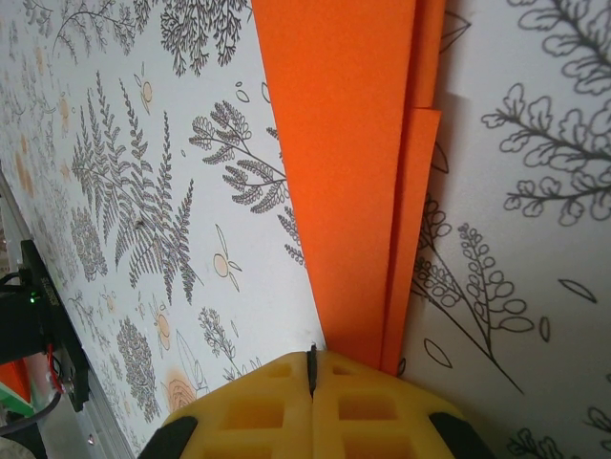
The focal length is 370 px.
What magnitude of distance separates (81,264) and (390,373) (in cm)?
25.9

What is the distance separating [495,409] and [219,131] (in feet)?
0.316

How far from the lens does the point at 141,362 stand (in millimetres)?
203

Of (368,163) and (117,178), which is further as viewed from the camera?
(117,178)

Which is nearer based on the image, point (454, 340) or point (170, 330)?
point (454, 340)

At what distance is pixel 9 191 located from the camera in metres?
0.487

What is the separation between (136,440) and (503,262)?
0.866 ft

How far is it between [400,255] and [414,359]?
0.87 inches

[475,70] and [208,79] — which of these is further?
[208,79]

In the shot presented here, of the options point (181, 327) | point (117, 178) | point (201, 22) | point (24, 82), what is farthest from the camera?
point (24, 82)

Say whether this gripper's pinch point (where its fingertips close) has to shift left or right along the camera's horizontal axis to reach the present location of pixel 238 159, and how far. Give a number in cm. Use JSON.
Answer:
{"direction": "left", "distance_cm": 2.1}

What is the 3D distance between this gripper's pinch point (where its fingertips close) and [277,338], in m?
0.018

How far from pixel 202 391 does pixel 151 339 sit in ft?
0.163

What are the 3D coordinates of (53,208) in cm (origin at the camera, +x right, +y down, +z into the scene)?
(-20.6, -1.6, 29.9)

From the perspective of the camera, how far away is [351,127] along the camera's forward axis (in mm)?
69

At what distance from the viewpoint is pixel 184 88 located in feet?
0.396

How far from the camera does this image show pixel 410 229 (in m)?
0.067

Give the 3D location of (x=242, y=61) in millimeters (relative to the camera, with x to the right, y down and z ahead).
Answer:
(-17, -44, 97)

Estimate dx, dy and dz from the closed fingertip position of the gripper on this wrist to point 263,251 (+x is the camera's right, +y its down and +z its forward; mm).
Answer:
(-14, -29, 12)

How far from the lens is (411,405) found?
6.5cm

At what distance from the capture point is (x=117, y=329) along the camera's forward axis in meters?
0.226

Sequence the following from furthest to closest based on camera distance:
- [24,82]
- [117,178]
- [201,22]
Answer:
[24,82] > [117,178] > [201,22]

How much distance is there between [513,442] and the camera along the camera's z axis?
0.063 m

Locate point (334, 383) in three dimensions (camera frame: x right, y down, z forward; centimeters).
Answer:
(0.5, 3.0, 7.3)

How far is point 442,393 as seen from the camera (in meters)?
0.071

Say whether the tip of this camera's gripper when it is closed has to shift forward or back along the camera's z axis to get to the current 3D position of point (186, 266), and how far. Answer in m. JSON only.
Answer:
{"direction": "forward", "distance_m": 0.049}
